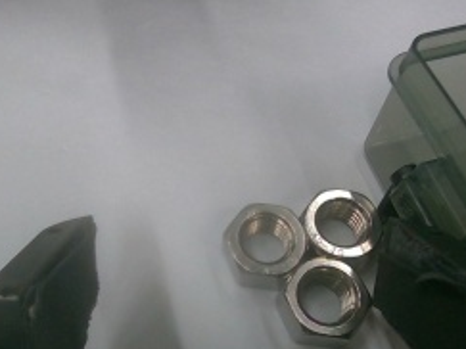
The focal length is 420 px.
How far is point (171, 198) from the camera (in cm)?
13.2
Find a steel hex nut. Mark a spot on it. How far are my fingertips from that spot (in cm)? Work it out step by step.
Where the fingertips would meet: pixel (228, 250), depth ≈ 11.2 cm
Steel hex nut: pixel (265, 221), depth ≈ 11.9 cm
Ahead = object depth − fingertip depth = 11.9 − 11.2 = 0.7 cm
Right of the fingertips ≈ 1.1 cm
Down from the fingertips ≈ -0.8 cm
Total distance = √(ahead² + right² + down²) = √(0.7² + 1.1² + (-0.8)²) = 1.5 cm
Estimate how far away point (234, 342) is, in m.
0.113
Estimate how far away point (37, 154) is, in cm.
14.3
